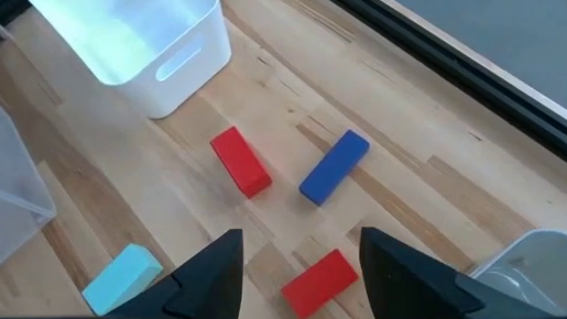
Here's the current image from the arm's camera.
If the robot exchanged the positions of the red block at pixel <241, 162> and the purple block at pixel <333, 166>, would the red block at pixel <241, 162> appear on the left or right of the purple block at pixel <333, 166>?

right

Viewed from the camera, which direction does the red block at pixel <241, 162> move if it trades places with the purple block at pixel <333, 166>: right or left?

right

